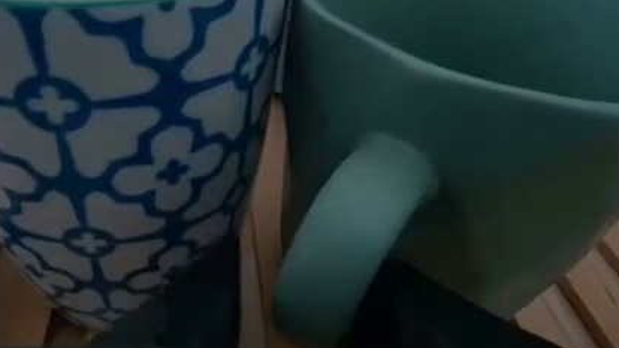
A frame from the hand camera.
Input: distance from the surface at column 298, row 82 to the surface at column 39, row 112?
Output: About 2.2 inches.
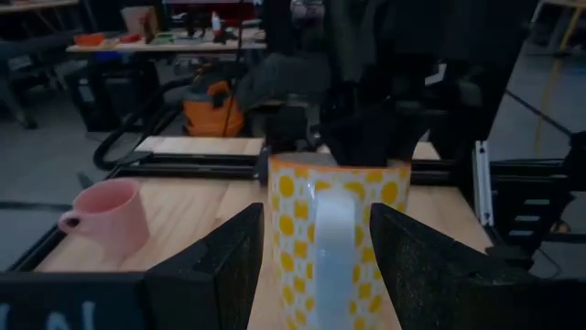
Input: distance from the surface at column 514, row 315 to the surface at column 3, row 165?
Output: About 131.2 inches.
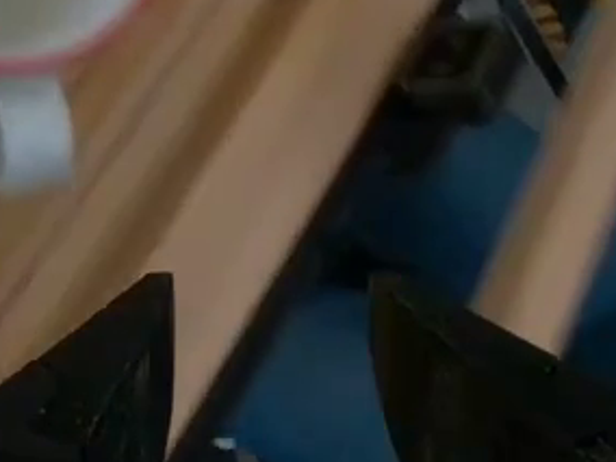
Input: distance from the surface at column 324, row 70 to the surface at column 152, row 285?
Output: About 10.0 inches.
